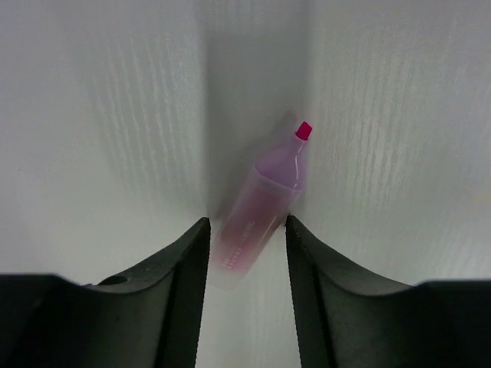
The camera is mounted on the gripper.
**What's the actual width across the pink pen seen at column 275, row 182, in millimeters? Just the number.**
24

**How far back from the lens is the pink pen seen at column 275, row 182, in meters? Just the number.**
0.128

